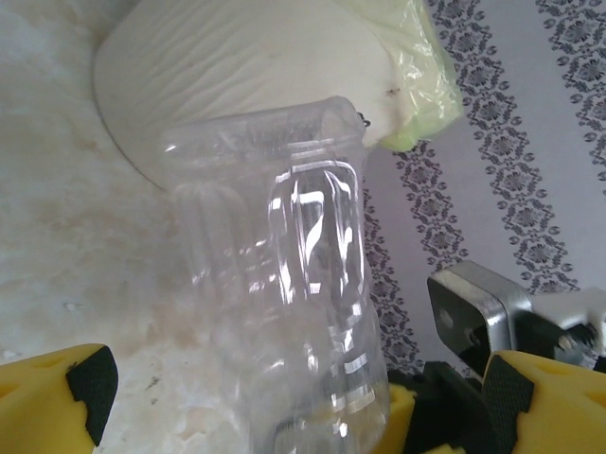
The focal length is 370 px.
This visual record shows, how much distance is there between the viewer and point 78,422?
3.13 inches

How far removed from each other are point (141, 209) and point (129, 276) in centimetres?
7.3

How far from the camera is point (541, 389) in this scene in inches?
2.90

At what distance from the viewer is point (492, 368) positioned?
91 millimetres

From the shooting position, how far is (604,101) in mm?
522

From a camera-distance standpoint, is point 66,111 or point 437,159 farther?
point 437,159

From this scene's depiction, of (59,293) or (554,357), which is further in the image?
(59,293)

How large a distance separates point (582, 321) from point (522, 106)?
54.3 cm

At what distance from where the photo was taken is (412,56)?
9.40 inches

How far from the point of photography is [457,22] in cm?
60.1

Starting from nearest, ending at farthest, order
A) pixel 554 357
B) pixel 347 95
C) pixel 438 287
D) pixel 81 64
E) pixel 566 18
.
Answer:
pixel 554 357 → pixel 438 287 → pixel 347 95 → pixel 81 64 → pixel 566 18

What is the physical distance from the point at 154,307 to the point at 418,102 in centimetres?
29.6

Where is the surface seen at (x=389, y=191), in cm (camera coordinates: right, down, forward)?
(17.0, -7.1, 68.1)

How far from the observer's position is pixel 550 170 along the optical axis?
1.837ft

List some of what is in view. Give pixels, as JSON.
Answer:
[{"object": "bin", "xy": [238, 66]}]

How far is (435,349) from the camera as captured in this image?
2.188 ft

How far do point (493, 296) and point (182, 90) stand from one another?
279mm

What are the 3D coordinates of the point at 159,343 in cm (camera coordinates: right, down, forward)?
(-13.1, 10.8, 35.3)
